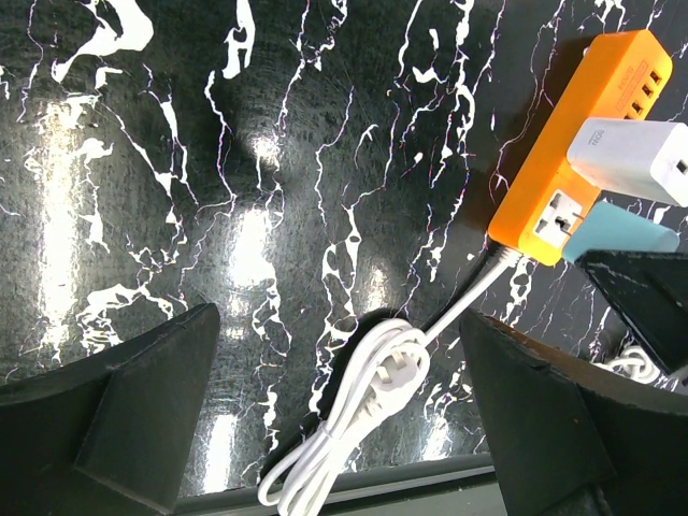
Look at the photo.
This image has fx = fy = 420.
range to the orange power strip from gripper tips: 0.228 m
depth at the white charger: 0.231 m
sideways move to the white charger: 0.163 m right
